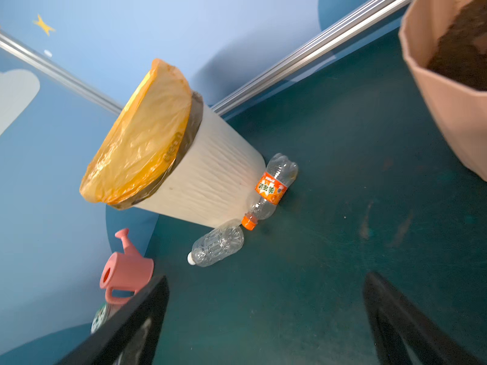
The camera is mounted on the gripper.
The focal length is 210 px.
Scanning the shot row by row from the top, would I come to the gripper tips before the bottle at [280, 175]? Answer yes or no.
No.
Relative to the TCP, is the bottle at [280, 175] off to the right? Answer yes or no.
Yes
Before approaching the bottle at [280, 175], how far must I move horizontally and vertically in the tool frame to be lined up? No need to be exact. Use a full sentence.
To line the gripper up with the bottle at [280, 175] in its own frame, it should move 5 centimetres right and 11 centimetres down.
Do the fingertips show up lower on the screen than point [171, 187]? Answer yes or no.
Yes.
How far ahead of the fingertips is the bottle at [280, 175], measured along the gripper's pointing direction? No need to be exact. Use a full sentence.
Along the tool axis, the bottle at [280, 175] sits beyond the tool tip by 29 centimetres.
